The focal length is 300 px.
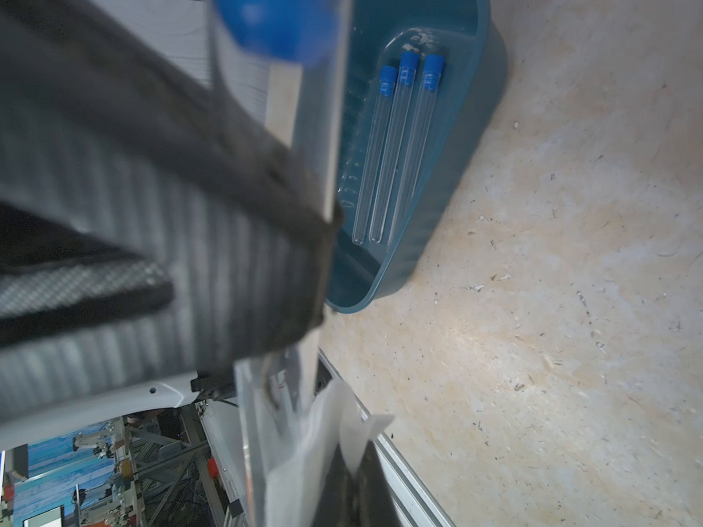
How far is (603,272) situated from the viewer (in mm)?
180

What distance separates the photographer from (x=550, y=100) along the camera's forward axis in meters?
0.20

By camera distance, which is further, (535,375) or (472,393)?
(472,393)

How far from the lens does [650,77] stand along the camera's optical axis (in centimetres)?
16.4

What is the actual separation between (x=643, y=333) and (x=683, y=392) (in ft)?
0.11

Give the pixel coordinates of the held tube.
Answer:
(255,420)

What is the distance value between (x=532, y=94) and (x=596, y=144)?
0.05 meters

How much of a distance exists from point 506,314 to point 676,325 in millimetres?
89

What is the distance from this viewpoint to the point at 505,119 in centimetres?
21.9

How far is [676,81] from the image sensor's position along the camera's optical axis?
0.515 feet

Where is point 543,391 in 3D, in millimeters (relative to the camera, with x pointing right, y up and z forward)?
(138, -86, 205)

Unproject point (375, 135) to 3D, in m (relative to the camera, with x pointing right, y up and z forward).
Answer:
(0.025, 0.118, 0.302)

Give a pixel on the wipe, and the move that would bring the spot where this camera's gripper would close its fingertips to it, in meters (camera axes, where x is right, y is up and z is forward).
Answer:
(328, 434), offset (-0.009, 0.010, -0.010)

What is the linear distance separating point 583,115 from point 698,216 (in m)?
0.08

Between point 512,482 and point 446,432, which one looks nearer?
point 512,482

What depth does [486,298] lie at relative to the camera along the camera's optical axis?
0.766 feet

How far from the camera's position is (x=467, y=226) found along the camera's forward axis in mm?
243

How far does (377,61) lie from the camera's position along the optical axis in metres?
0.29
